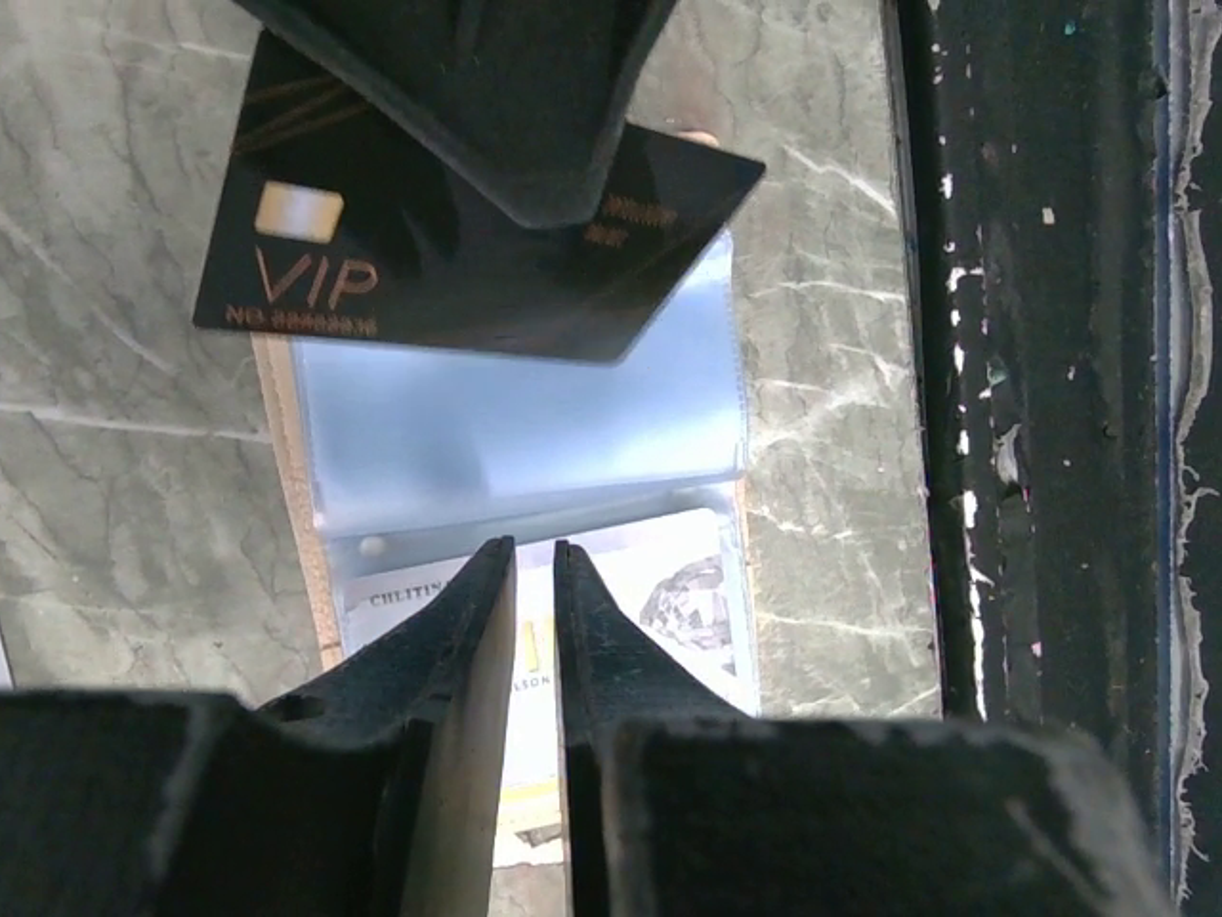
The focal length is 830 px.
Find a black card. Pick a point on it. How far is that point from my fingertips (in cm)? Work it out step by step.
Where the fingertips would meet: pixel (534, 560), depth ≈ 14.9 cm
Black card: pixel (365, 249), depth ≈ 12.5 cm
Forward = object depth - fingertip depth = 12.5 - 14.9 = -2.4 cm
Right of the fingertips ≈ -2.5 cm
Down from the fingertips ≈ -5.0 cm
Distance = sqrt(forward^2 + right^2 + down^2) = sqrt((-2.4)^2 + (-2.5)^2 + (-5.0)^2) = 6.1 cm
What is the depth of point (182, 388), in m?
0.17
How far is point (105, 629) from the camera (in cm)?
17.8
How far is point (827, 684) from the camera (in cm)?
22.1
